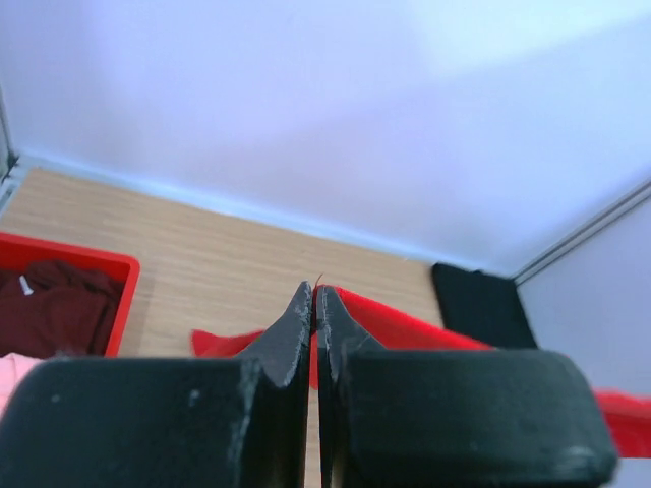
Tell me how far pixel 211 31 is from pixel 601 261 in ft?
3.032

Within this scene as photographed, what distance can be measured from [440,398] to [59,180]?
82.3 cm

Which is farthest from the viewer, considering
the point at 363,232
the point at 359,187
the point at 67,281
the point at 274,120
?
the point at 363,232

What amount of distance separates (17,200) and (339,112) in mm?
544

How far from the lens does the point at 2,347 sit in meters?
0.466

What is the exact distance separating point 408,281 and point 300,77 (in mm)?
497

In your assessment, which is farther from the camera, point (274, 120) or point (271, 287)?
point (271, 287)

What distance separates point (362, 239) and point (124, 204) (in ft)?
1.618

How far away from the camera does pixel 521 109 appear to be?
68.1 centimetres

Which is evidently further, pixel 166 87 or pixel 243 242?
pixel 243 242

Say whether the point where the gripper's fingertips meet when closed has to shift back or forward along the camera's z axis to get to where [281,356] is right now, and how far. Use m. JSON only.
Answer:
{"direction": "back", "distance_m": 0.065}

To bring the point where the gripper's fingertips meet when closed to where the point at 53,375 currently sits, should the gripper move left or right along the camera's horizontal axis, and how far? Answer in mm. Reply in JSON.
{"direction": "left", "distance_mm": 19}

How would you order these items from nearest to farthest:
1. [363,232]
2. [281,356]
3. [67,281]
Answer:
1. [281,356]
2. [67,281]
3. [363,232]

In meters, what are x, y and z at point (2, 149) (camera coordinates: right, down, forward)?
(-0.548, -0.163, 0.669)

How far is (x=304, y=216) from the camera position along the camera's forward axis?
862 mm

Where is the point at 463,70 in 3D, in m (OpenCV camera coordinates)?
(0.214, -0.275, 0.621)

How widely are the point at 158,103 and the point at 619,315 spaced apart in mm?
991

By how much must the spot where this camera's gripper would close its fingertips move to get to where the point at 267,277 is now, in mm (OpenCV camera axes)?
(-108, 39, 601)

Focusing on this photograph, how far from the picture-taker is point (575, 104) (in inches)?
26.66

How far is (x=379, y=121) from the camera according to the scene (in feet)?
2.249

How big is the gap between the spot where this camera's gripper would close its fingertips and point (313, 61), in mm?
538

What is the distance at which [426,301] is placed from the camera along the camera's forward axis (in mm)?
889

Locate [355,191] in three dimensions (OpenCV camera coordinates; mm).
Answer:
(59, -111, 813)

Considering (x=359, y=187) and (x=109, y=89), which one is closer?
(x=109, y=89)

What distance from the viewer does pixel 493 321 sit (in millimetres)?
910

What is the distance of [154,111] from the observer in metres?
0.648

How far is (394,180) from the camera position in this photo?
2.610 feet
